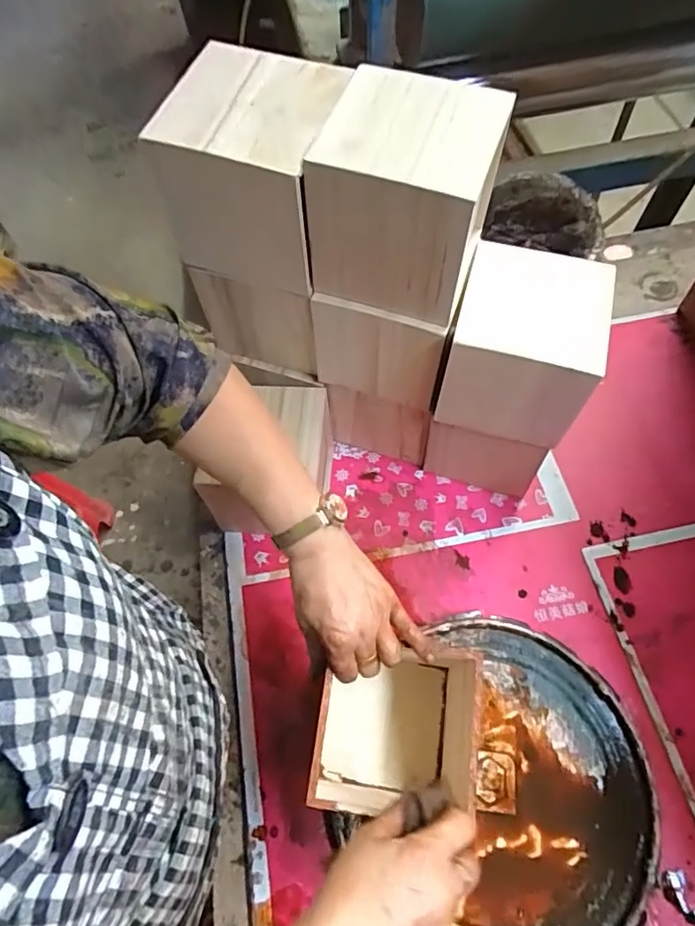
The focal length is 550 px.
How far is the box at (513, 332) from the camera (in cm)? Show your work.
Edges: (551, 253), (505, 439)
Actual span ~ 18.8 cm
Apparent span = sqrt((551 - 505)**2 + (439 - 253)**2) = 192 px
Distance from the camera = focal length * actual span / apparent span = 550 * 18.8 / 192 = 53.9 cm
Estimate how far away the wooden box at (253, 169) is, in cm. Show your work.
Edges: (261, 51), (219, 276)
Actual span ~ 19.4 cm
Apparent span = sqrt((261 - 219)**2 + (276 - 51)**2) = 229 px
Distance from the camera = focal length * actual span / apparent span = 550 * 19.4 / 229 = 46.6 cm
